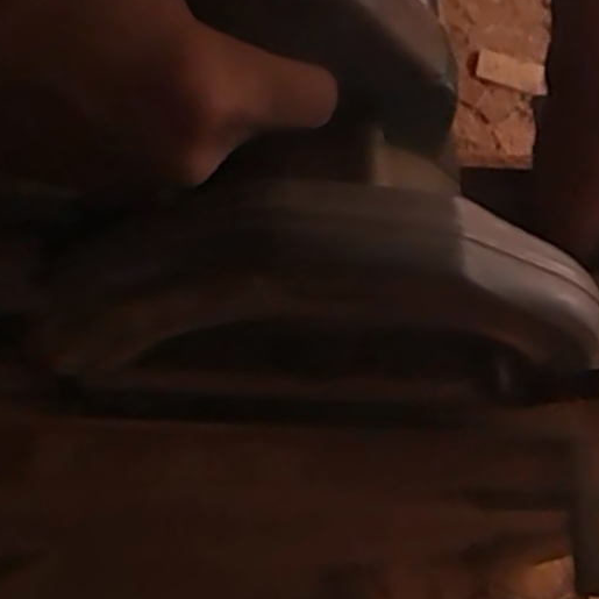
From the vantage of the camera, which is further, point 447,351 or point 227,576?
point 227,576

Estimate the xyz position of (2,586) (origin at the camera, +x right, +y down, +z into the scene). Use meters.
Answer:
(-0.345, 0.334, 0.965)

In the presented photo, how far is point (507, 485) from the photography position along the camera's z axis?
1.202 ft

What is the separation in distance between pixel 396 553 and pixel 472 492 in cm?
67.0

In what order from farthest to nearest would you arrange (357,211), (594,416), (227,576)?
(227,576), (594,416), (357,211)

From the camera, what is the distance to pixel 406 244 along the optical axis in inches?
9.84

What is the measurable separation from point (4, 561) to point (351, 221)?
0.884 metres

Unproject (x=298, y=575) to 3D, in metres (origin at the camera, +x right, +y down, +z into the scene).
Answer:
(-0.002, 0.322, 0.989)

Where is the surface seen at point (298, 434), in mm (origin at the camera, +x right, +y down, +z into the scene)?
(-1, 59, 369)

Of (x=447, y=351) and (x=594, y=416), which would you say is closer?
(x=447, y=351)

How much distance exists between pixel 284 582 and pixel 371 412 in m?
0.686

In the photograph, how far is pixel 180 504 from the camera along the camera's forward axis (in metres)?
1.034

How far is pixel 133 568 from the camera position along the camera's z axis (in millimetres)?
998

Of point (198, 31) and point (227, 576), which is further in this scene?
point (227, 576)

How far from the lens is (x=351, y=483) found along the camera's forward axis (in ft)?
1.234

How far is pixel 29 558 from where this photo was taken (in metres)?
0.985

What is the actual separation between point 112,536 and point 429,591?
0.379m

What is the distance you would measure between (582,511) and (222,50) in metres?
0.237

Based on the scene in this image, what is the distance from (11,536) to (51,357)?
76.4 centimetres

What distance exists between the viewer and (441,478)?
14.58 inches

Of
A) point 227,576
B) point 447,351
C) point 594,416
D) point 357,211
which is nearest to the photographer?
point 357,211

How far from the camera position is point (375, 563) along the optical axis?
0.999 meters

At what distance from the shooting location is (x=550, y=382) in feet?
1.029
